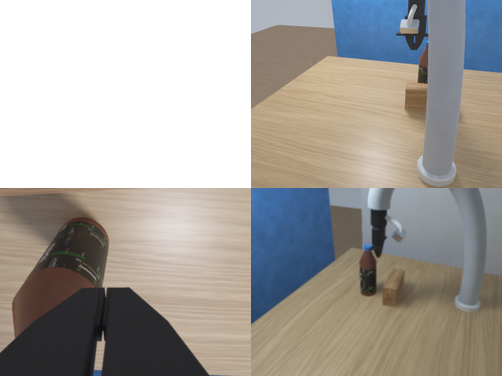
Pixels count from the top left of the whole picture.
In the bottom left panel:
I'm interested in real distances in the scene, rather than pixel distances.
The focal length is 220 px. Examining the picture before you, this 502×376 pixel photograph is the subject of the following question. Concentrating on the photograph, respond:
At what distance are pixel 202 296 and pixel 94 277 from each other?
8.16 inches

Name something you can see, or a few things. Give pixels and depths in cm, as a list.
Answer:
- bottle (62, 270): 16.9 cm

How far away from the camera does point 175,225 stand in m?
0.28

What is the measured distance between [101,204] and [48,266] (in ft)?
0.41

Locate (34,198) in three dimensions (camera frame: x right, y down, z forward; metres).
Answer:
(-0.106, -0.097, 0.260)

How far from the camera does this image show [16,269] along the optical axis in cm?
31.5

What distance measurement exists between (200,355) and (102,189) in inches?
13.98

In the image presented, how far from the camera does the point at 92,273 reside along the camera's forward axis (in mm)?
190

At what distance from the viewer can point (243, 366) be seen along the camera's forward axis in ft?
1.43

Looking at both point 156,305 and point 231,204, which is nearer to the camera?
point 231,204

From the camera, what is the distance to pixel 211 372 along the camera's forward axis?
1.463 feet

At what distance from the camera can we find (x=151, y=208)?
26.6 cm

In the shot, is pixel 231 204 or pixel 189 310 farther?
pixel 189 310

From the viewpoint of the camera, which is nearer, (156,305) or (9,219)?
(9,219)

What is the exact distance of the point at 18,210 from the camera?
26.8cm

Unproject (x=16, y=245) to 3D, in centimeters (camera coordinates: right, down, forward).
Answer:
(-14.4, -4.8, 29.4)

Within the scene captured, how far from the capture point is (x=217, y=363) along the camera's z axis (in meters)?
0.43

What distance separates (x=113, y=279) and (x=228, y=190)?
18.0cm
